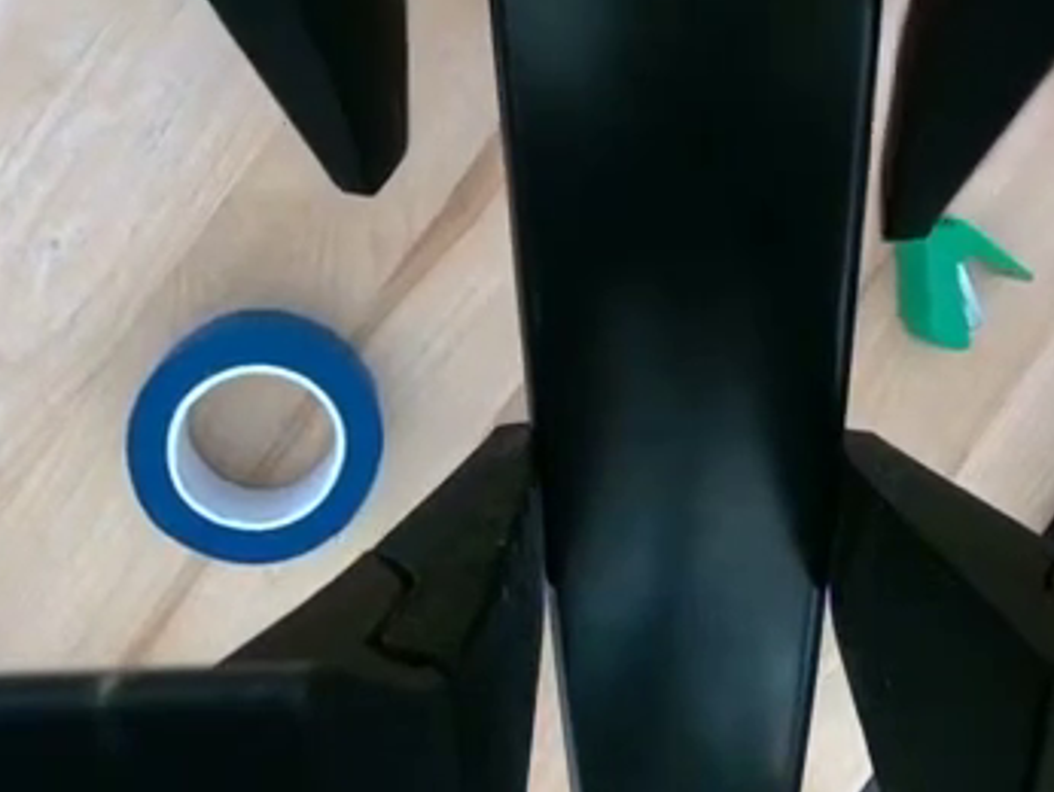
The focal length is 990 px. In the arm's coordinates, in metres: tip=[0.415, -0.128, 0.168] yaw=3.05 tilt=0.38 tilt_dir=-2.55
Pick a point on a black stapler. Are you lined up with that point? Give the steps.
Black stapler: pixel (668, 190)
Where the gripper would land: (677, 462)
Error right in the image ≈ -0.012 m
Error up in the image ≈ 0.030 m
Image right, in the arm's axes = (cos(yaw), sin(yaw)) = (cos(3.05), sin(3.05)) = (-0.996, 0.091)
Image up, in the arm's axes = (-sin(yaw), cos(yaw)) = (-0.091, -0.996)
Move = error right × image right + error up × image up = -0.012 × (-0.996, 0.091) + 0.030 × (-0.091, -0.996) = (0.009, -0.031) m
New position = tip + move = (0.415, -0.128) + (0.009, -0.031) = (0.424, -0.159) m
Distance to move = √(0.009² + (-0.031)²) = 0.032 m
Lined up (within 0.02 m)? 0.032 ≥ 0.02, so no
